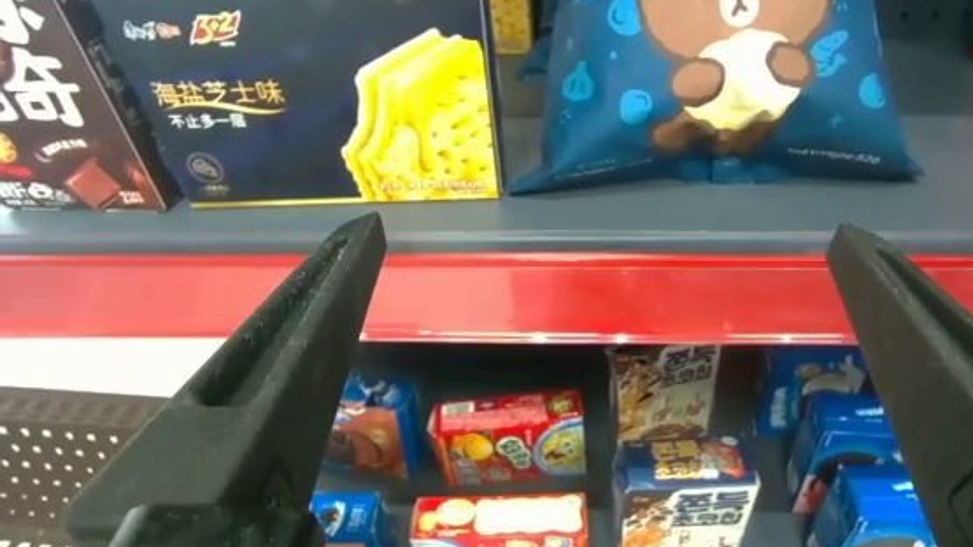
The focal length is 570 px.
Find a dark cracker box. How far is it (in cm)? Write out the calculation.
Pixel: (298, 92)
Edges: (137, 90), (491, 79)
Apparent span = sqrt((491 - 137)^2 + (90 - 79)^2) = 354 px
Actual span: about 17.0 cm
Distance from the camera = focal length * actual span / apparent span = 570 * 17.0 / 354 = 27.4 cm
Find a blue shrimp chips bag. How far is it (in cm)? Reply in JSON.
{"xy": [728, 63], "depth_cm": 25.8}
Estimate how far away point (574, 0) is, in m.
0.283
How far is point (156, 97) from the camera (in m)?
0.271
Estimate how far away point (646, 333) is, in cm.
27.9
